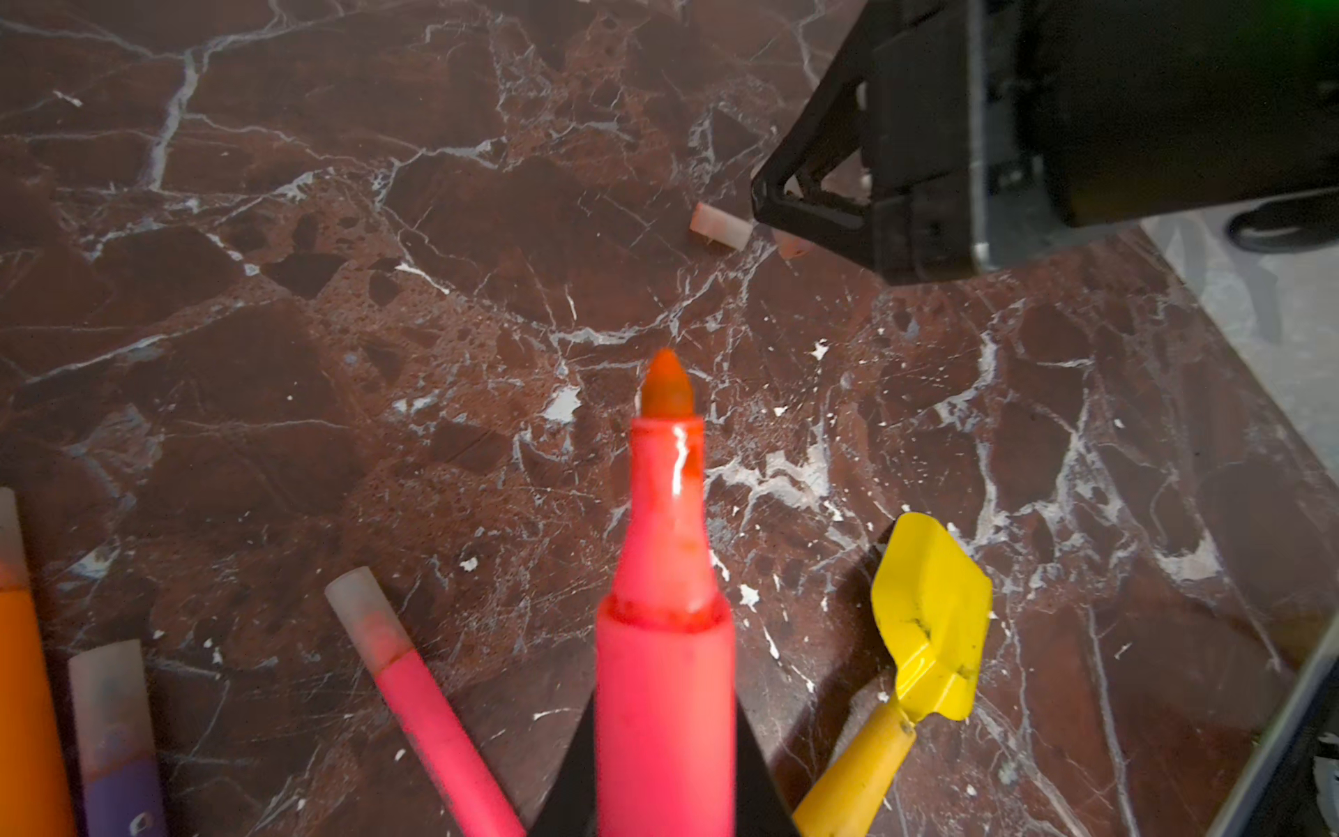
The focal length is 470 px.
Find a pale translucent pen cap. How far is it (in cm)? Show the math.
Position in the image: (365, 612)
Edge pixels: (343, 575), (393, 661)
Apparent size = √((393 - 343)² + (661 - 575)²) = 99 px
True size ≈ 3.5 cm
Distance from the camera = focal length · true size / apparent size = 470 · 3.5 / 99 = 16.6 cm
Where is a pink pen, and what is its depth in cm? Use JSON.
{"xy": [471, 794], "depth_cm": 16.4}
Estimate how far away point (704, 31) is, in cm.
35.4
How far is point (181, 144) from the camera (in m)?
0.221
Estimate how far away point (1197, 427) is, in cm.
36.3
